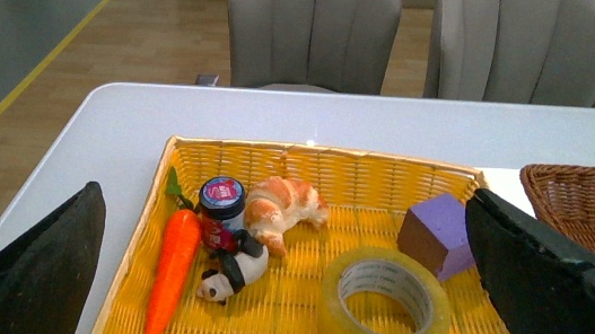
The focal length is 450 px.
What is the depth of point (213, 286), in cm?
43.2
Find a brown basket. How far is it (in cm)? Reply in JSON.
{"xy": [562, 191], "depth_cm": 54.6}
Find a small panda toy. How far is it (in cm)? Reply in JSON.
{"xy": [242, 269], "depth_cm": 44.1}
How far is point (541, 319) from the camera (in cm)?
7.8
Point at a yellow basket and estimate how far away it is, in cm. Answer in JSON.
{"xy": [264, 331], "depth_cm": 42.3}
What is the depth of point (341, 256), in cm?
43.4
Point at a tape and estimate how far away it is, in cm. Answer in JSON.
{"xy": [387, 272], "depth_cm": 43.7}
